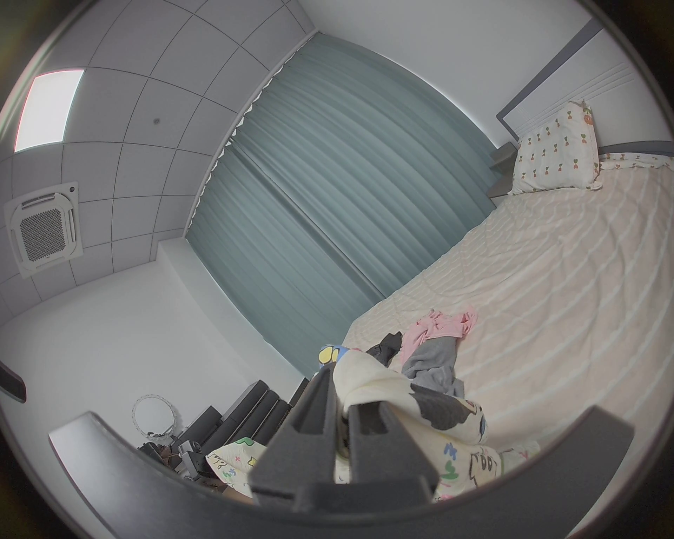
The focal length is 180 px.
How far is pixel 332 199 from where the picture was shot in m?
1.580

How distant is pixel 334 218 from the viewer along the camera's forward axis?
162.6 centimetres

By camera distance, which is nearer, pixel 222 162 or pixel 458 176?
pixel 458 176

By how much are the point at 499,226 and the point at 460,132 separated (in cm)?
99.0

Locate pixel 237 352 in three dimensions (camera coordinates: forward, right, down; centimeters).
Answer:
(194.8, -121.3, 101.6)

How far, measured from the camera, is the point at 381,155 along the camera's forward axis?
4.444 ft

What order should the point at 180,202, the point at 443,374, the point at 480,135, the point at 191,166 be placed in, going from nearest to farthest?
the point at 443,374 → the point at 480,135 → the point at 191,166 → the point at 180,202

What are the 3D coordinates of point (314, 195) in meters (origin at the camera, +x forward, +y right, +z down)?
(1.616, -0.205, -0.688)

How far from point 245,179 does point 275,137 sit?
562 millimetres

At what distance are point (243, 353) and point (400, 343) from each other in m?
2.037

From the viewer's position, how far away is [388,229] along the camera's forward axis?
4.981 ft

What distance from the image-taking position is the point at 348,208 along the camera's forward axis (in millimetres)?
1567

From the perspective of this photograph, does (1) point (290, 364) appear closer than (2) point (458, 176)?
No

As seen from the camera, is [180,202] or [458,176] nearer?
[458,176]

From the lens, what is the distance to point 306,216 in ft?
5.548

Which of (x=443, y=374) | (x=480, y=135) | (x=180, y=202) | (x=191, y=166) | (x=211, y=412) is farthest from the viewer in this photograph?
(x=180, y=202)

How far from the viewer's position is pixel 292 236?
1.799 m

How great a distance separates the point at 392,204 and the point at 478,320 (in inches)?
47.32

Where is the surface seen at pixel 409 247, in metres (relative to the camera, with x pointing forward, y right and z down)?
(1.503, 0.634, -0.193)

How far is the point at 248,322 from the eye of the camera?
2329mm

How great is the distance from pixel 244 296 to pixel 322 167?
5.985ft

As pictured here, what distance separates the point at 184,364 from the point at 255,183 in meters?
2.304

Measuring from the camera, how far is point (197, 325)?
2063 millimetres
